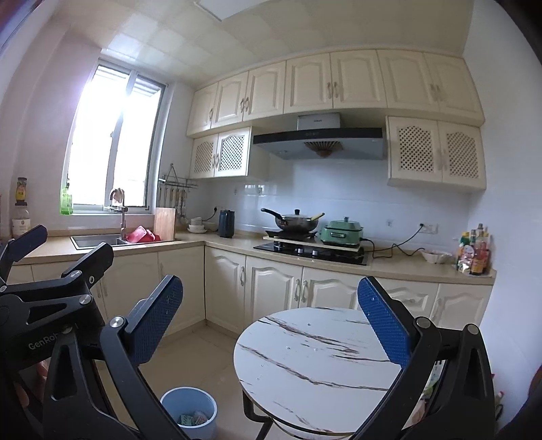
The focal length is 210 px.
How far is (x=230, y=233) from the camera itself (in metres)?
1.739

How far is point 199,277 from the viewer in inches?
58.72

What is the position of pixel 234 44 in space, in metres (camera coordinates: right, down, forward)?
(-0.266, -1.391, 1.230)

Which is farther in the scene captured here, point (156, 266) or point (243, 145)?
point (243, 145)

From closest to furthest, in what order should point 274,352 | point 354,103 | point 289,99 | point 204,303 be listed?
point 274,352 → point 354,103 → point 289,99 → point 204,303

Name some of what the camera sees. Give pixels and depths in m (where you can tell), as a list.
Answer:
- blue bin [189,411]
- round marble table [305,382]: 0.338 m

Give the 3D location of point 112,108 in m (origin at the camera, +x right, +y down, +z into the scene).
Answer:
(-1.368, -0.957, 1.263)

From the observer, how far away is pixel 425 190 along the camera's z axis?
1.214 metres

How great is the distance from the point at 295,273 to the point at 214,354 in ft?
2.748

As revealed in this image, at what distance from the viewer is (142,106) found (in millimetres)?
1535

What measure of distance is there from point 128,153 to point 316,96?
160.0 centimetres

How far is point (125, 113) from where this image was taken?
4.496 ft

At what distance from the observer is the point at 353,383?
0.315 metres

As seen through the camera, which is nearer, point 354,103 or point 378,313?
point 378,313

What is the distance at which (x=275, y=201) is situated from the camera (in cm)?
183.2

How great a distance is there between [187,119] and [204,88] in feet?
1.256

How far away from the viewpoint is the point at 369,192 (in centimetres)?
143.7

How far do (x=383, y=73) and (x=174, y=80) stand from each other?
1917 millimetres
